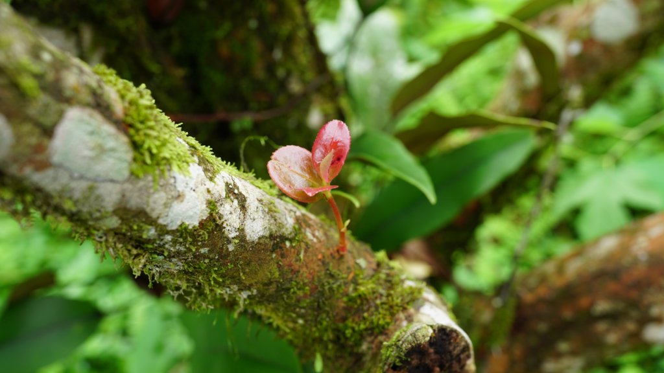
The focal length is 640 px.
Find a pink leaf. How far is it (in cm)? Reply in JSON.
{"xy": [331, 149], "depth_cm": 24.4}
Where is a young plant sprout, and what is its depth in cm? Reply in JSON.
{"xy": [314, 169], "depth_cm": 24.9}
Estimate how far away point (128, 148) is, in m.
0.200
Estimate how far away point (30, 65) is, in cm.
18.1
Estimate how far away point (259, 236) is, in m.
0.246
